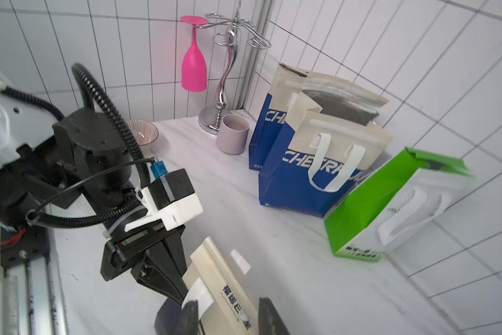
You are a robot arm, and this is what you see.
Input: Suppose the picture were reflected as in a mirror. Where would the gripper sit relative to the white handle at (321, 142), left or right?
Output: Right
Input: If the camera had to dodge the bag at (413, 187), which way should it dodge, left or right?
Output: Left
